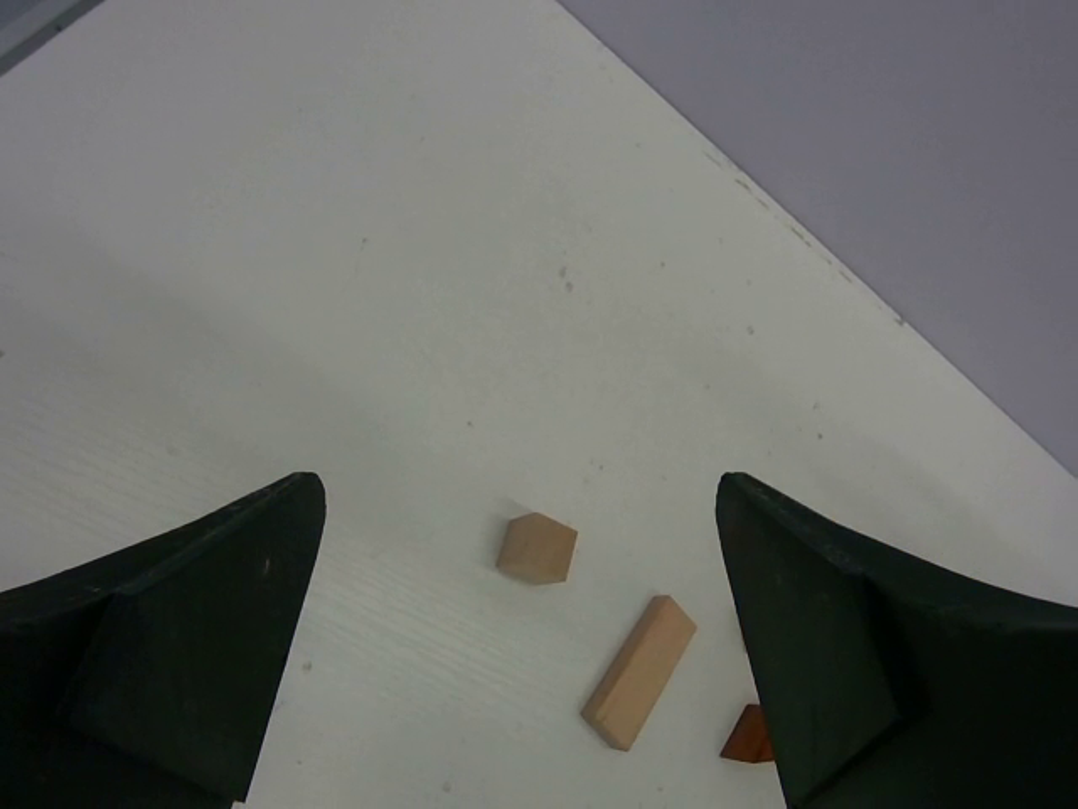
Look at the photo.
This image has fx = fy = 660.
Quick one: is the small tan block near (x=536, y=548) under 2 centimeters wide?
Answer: No
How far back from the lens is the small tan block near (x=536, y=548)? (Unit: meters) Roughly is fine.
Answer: 0.37 meters
